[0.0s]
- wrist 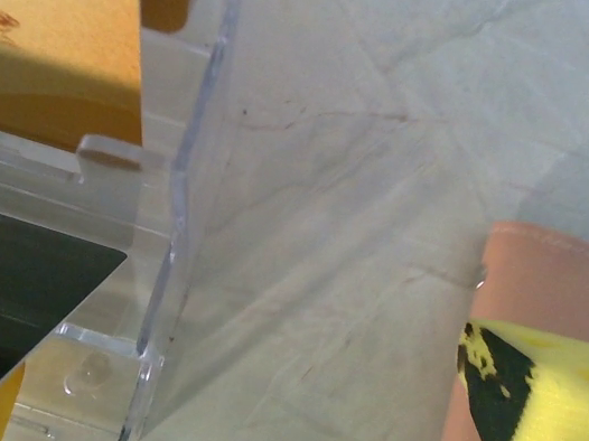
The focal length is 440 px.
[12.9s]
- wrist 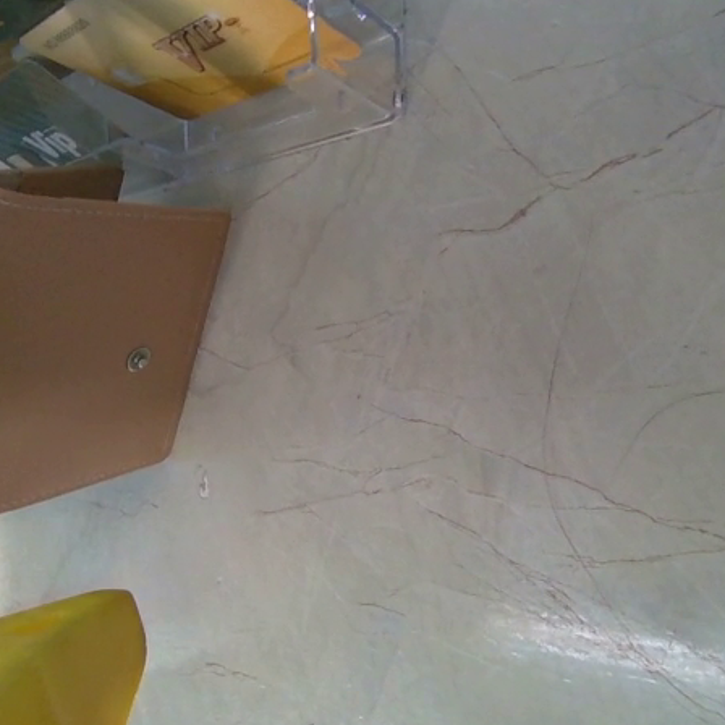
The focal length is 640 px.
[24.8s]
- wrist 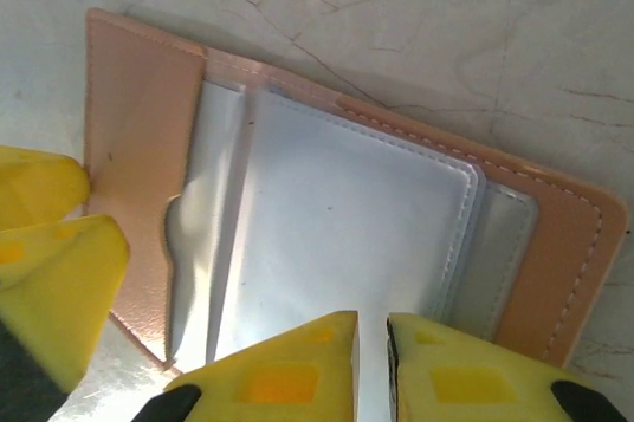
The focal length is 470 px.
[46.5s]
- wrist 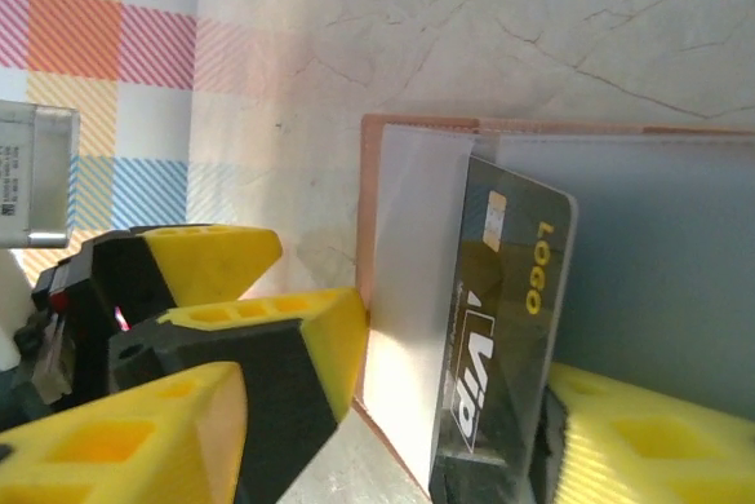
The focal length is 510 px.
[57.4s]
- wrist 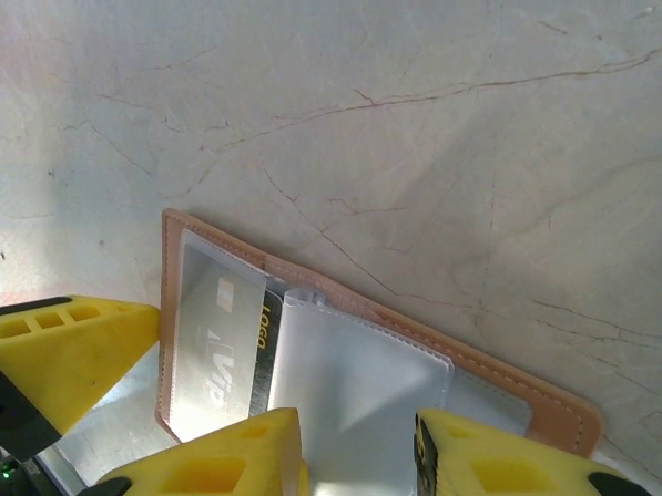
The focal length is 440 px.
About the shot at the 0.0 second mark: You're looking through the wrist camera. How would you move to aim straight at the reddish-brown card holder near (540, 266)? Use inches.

right by 3.0 inches, then up by 0.1 inches

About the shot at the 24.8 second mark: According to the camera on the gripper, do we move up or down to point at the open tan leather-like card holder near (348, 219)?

up

